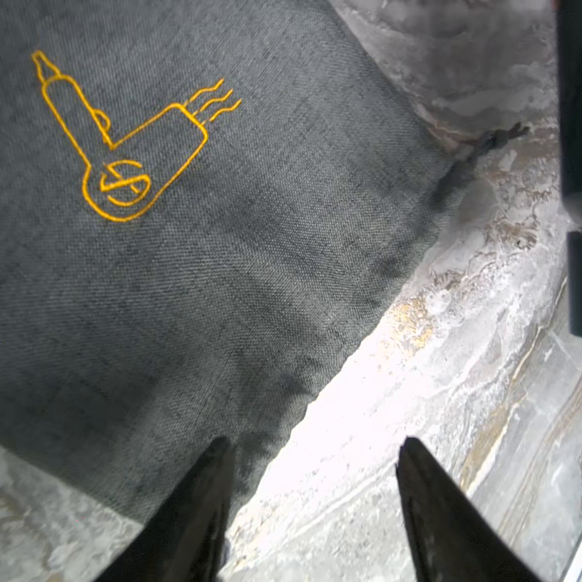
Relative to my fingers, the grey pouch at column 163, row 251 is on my left.
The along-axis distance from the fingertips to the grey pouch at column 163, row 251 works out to 2.3 in.
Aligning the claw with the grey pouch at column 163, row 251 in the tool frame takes 2.5 in to the left and 1.5 in up.
